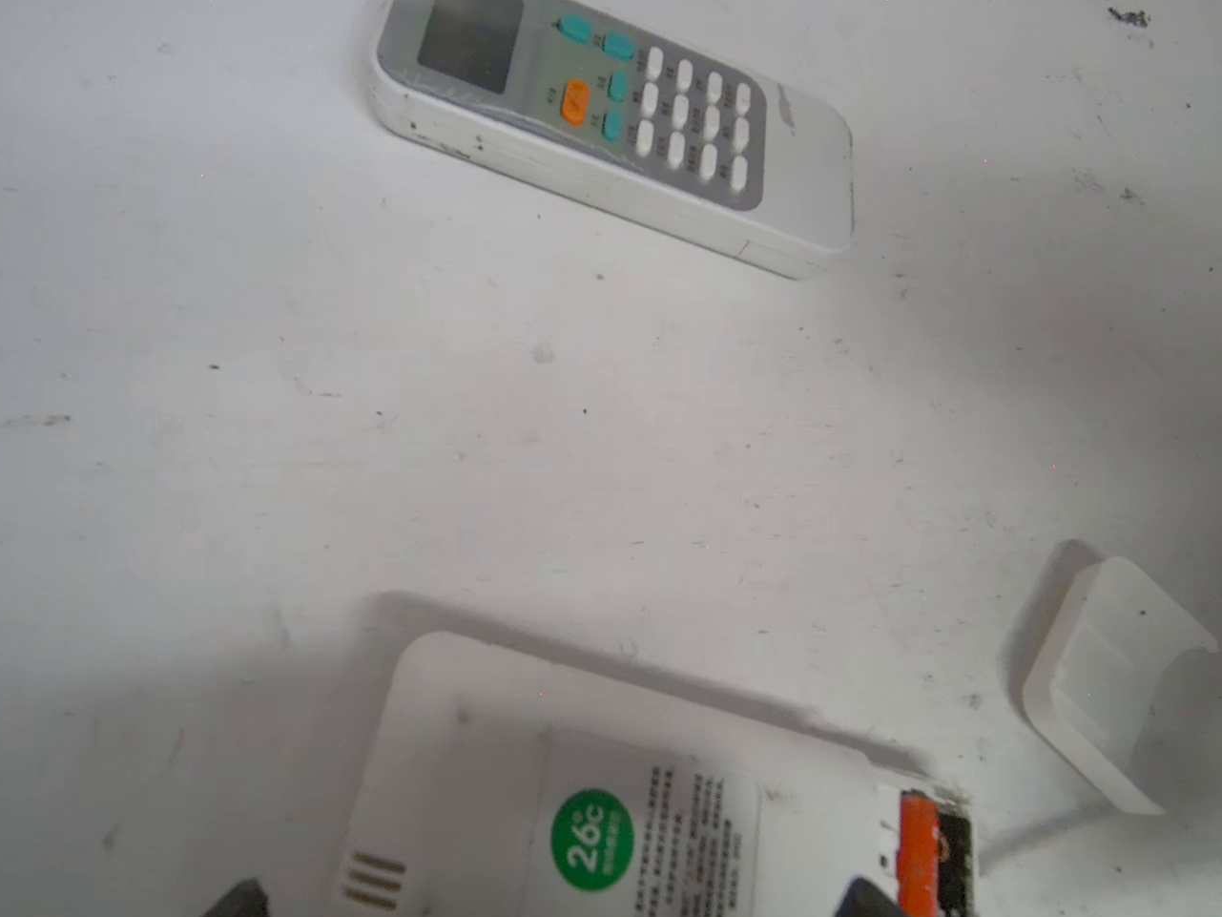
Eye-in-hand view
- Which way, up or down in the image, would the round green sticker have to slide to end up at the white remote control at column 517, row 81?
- up
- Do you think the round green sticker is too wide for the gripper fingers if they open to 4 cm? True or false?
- false
